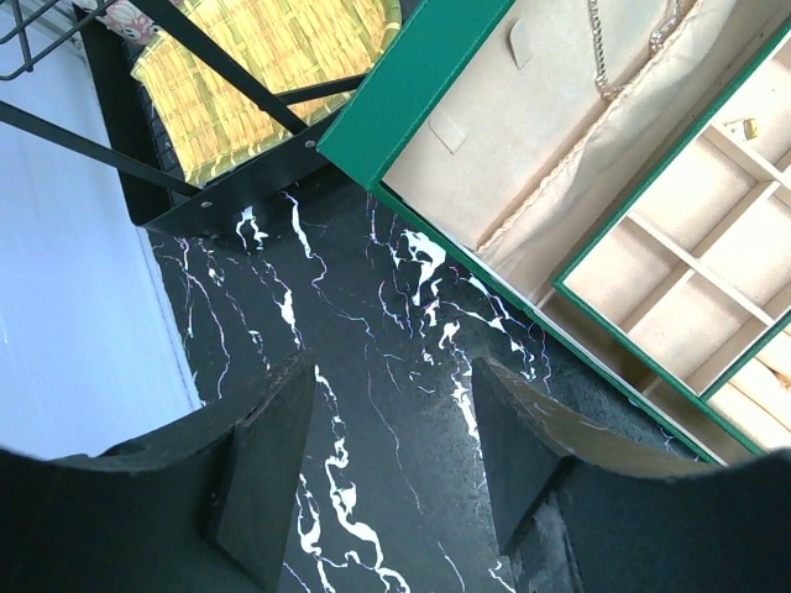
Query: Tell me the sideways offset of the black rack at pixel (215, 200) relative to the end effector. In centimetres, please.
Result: Just about 13.8 centimetres to the left.
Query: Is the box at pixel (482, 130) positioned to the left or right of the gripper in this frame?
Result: Right, judging by the image.
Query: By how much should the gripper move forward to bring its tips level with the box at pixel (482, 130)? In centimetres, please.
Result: About 10.5 centimetres.
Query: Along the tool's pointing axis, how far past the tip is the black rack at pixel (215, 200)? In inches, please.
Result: 8.3 inches from the fingertips.
